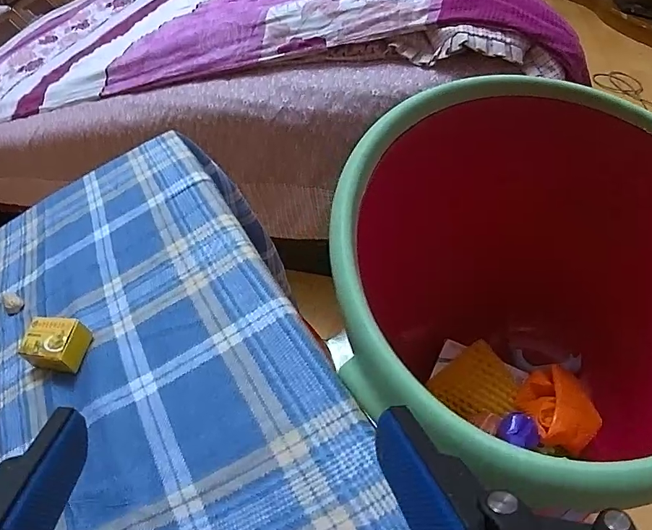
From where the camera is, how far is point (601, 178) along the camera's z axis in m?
0.259

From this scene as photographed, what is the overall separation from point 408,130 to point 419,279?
113 millimetres

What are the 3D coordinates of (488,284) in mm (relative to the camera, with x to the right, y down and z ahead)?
(139, 14, 359)

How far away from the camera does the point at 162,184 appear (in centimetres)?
32.3

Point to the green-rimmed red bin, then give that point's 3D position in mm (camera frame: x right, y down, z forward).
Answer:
(342, 240), at (8, -11, 200)

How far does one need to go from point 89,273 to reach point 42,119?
3.081ft

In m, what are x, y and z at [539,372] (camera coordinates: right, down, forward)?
(0.186, 0.086, 0.340)

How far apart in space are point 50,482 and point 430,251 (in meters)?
0.273

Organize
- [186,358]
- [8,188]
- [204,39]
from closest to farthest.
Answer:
[186,358] < [204,39] < [8,188]

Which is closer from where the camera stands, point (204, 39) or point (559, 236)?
point (559, 236)

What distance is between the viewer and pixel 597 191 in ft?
0.877

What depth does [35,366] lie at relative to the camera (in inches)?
8.54

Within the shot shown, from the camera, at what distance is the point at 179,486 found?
0.159 metres

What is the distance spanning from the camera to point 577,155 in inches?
10.30

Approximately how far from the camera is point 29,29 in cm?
150.7

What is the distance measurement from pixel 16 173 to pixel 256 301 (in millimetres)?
1245

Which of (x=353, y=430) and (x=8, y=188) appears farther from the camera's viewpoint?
(x=8, y=188)

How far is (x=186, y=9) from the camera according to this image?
111.6 centimetres
